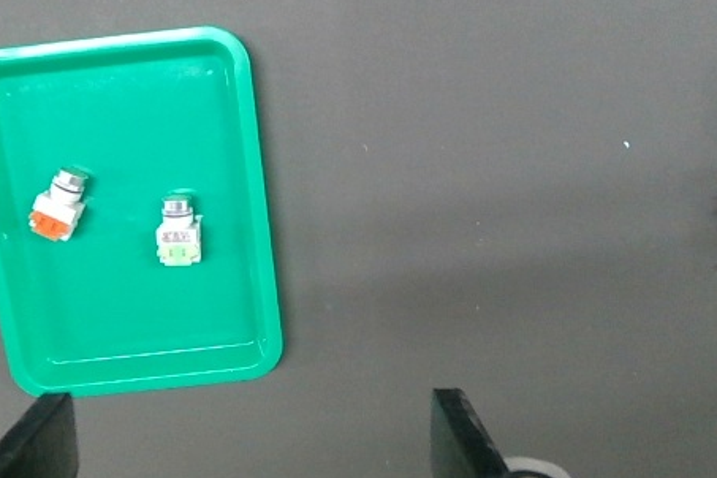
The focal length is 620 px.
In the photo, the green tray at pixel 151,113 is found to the left of the gripper.
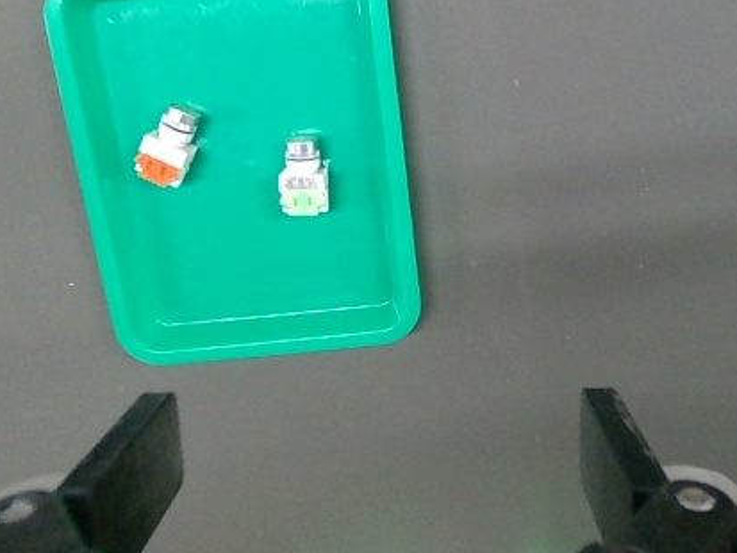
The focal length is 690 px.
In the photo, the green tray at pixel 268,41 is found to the left of the gripper.
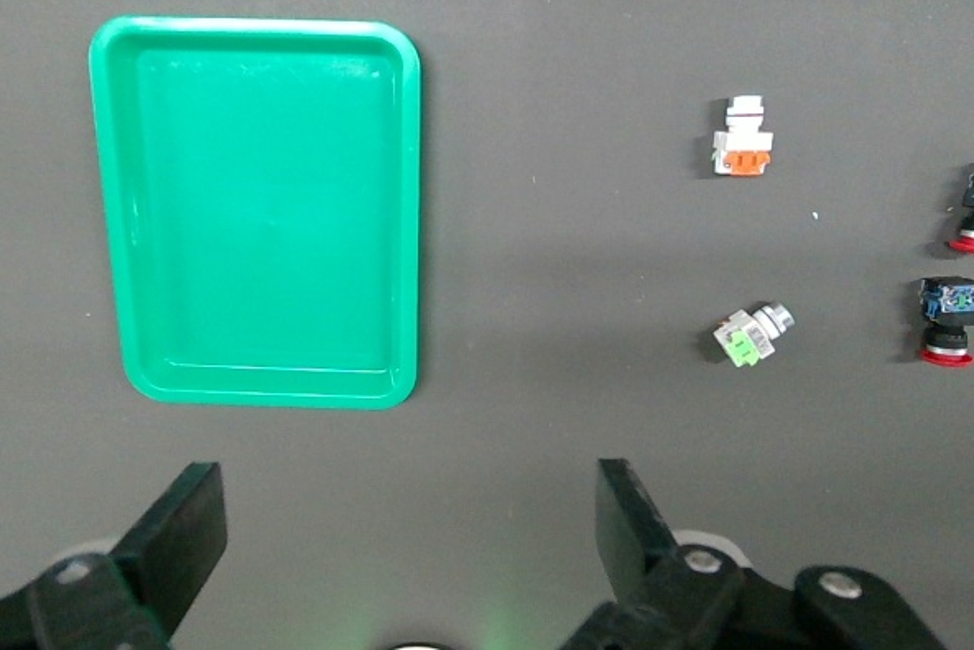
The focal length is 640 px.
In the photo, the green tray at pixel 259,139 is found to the left of the gripper.
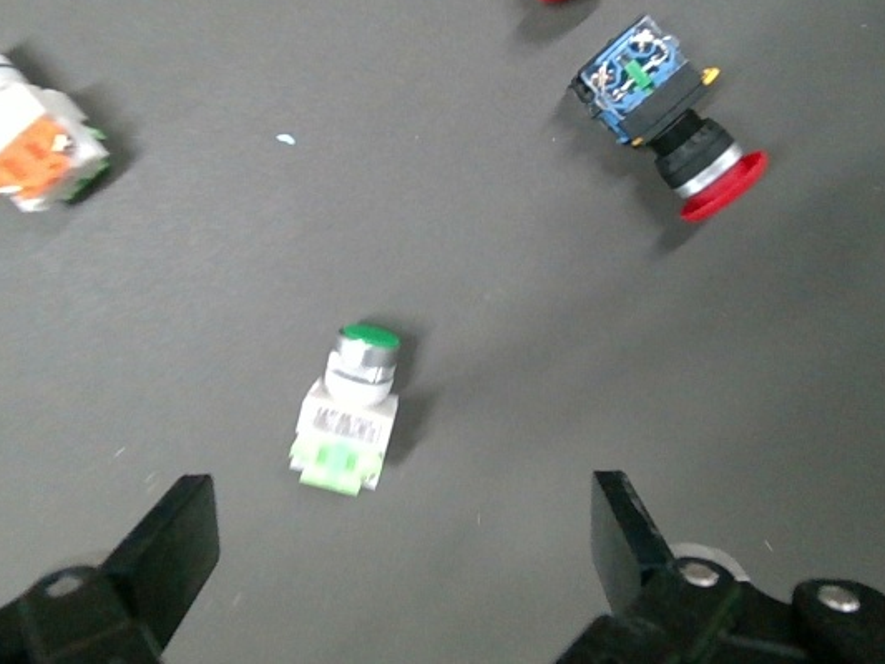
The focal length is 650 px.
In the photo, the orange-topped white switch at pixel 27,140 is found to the left of the gripper.
